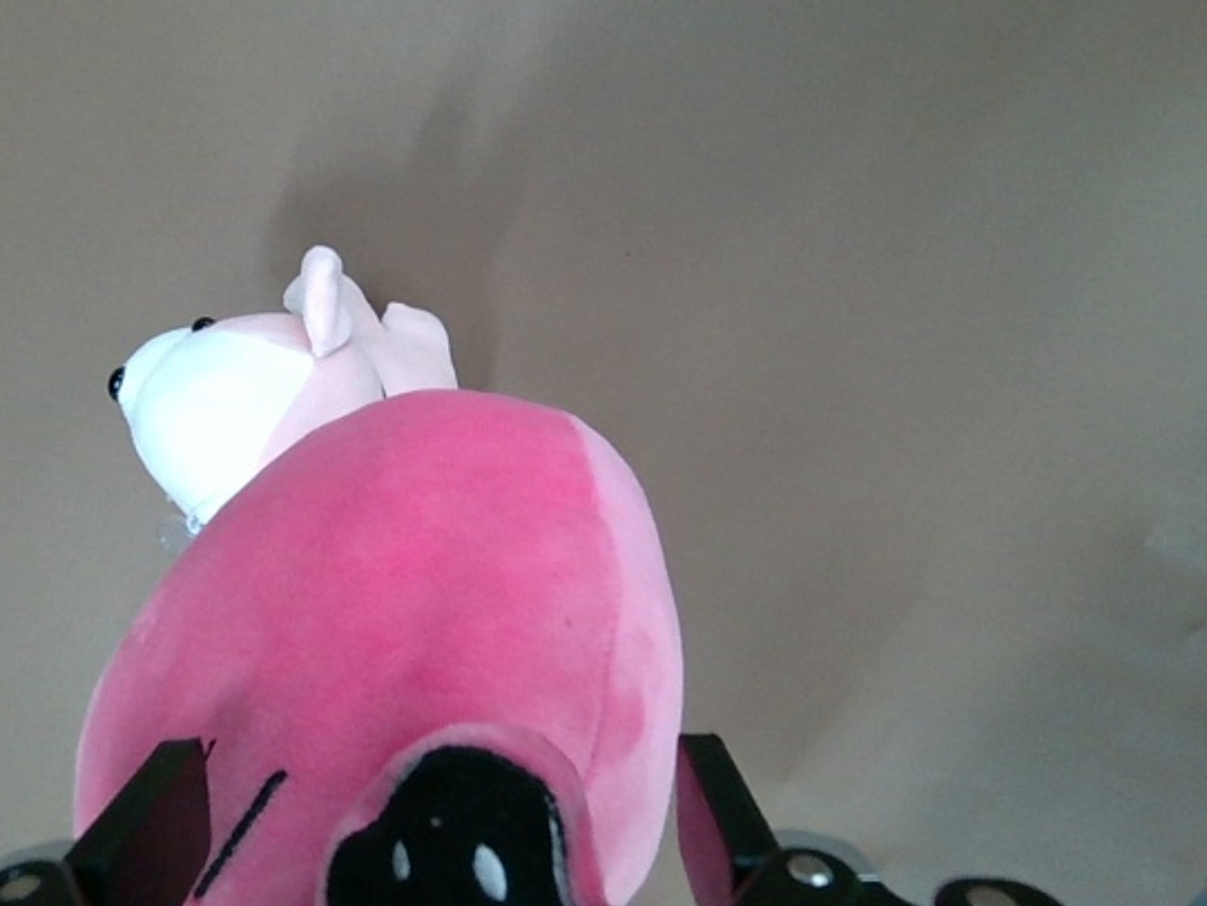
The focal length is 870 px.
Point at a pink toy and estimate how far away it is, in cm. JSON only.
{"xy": [416, 648], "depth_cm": 15.9}
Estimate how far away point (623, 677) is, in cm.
16.7
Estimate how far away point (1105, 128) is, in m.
0.468
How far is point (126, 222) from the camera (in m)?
0.471
